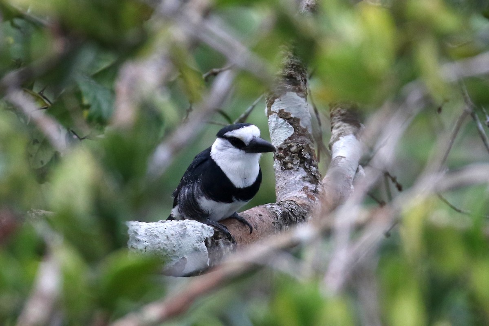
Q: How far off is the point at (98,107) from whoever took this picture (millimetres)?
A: The camera is 634 millimetres from the point at (98,107).
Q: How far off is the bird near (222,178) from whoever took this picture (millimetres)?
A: The camera is 999 millimetres from the bird near (222,178).
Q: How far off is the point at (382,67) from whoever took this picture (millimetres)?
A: The camera is 526 millimetres from the point at (382,67).
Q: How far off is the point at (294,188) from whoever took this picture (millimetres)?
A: The camera is 959 millimetres from the point at (294,188).
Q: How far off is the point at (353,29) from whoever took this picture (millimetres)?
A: The camera is 532 millimetres from the point at (353,29).
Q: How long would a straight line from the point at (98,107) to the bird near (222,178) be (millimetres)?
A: It's about 381 millimetres.
